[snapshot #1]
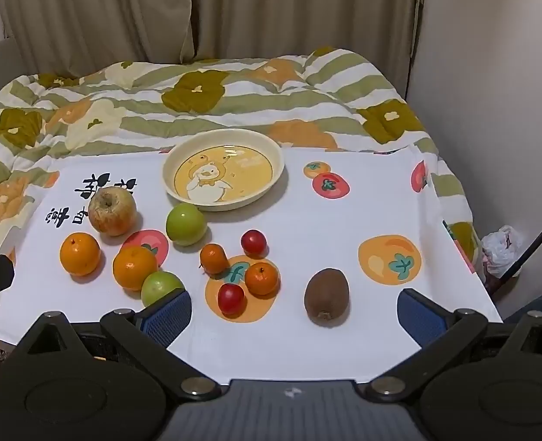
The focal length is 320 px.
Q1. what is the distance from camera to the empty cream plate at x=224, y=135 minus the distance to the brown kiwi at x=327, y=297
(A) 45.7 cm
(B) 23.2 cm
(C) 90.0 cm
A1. (B)

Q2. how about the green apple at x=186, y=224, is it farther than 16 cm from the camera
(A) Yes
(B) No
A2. (A)

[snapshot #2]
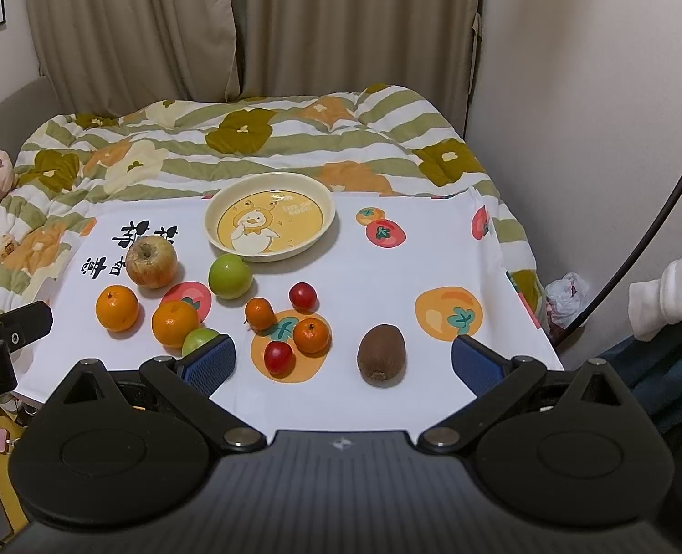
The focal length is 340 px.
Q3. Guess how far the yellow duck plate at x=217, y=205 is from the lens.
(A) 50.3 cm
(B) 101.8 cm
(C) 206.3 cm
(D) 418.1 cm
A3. (A)

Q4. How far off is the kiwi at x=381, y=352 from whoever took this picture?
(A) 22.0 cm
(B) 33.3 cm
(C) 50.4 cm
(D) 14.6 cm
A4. (B)

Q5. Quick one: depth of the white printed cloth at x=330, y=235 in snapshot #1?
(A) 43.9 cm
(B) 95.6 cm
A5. (A)

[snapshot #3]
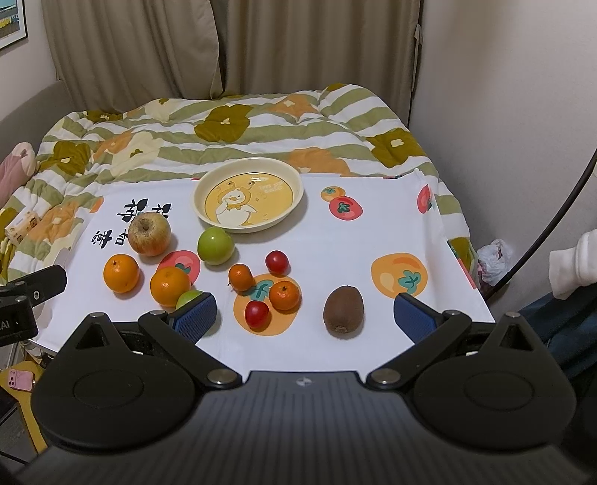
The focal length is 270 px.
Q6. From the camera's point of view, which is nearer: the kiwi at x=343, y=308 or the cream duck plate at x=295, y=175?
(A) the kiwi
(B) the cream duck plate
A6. (A)

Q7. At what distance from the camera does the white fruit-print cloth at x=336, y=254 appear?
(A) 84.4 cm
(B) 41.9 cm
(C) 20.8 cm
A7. (B)

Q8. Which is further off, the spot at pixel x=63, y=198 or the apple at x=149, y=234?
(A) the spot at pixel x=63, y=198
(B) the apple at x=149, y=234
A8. (A)

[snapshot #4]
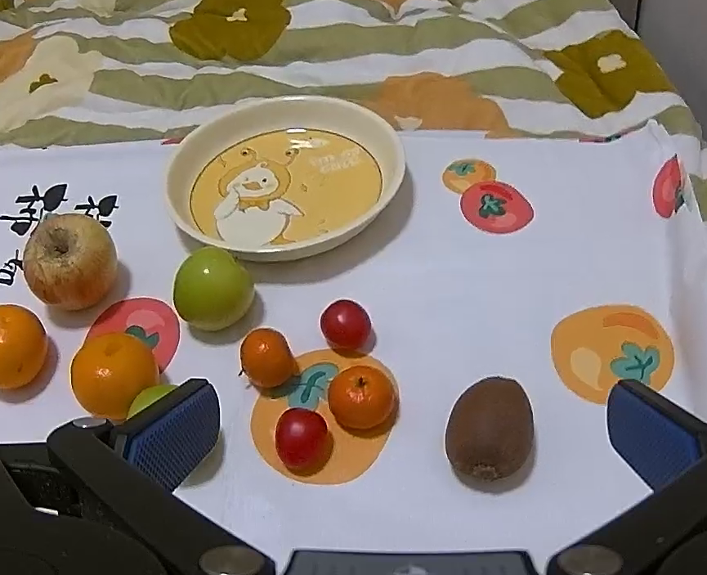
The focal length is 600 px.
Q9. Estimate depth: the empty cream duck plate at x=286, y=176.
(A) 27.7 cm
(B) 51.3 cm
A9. (B)

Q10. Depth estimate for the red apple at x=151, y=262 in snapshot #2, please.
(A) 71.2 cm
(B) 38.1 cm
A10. (B)

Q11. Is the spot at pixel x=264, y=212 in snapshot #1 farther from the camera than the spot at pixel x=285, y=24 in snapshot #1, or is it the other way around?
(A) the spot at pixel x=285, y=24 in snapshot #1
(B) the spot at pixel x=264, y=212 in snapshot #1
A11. (A)

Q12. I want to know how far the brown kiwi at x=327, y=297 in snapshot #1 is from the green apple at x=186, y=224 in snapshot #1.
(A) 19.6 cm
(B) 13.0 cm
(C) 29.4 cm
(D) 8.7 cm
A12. (A)

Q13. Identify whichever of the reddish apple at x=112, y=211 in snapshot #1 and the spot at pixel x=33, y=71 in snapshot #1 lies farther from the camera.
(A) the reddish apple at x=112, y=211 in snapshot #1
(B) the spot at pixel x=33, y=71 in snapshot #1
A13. (B)

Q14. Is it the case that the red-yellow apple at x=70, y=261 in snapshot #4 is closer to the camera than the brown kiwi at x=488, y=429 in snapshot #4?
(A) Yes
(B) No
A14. (B)

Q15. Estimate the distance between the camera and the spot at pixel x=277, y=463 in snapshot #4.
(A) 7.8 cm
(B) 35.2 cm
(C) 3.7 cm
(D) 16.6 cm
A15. (B)

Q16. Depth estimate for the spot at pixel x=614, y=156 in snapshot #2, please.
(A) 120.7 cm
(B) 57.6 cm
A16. (B)

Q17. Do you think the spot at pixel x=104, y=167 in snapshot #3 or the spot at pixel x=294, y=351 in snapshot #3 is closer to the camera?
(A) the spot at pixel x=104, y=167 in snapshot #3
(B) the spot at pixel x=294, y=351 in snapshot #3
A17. (B)

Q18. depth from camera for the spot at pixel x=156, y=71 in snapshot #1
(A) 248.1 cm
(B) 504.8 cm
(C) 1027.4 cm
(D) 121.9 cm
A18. (D)

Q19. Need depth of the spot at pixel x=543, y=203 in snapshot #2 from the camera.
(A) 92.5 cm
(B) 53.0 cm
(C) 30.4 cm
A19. (A)

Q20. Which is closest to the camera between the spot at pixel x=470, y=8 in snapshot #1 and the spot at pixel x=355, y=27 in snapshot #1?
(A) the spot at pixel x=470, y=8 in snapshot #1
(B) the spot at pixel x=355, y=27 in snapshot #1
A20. (A)

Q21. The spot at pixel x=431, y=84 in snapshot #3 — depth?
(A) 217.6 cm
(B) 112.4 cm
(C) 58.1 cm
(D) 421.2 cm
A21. (B)

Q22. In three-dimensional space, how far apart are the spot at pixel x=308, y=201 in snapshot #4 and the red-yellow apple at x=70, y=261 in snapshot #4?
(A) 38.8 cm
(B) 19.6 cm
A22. (B)

